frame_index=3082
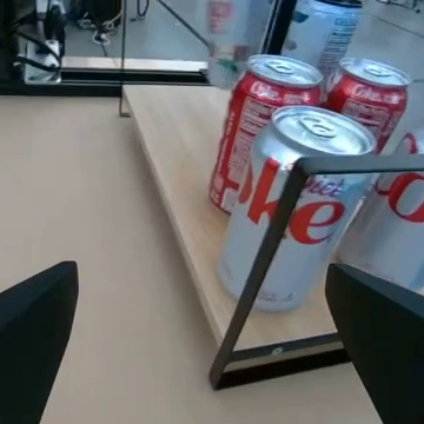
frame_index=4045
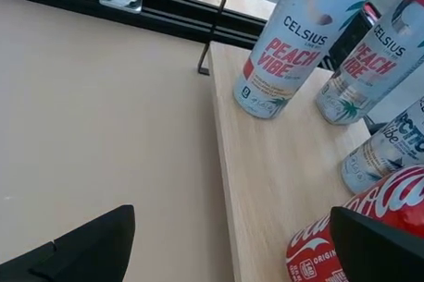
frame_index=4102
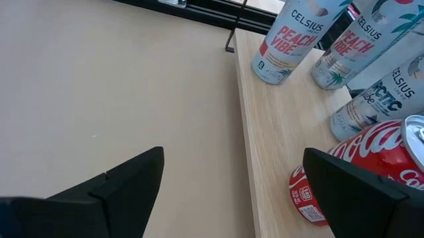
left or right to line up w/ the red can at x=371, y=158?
Looks like right.
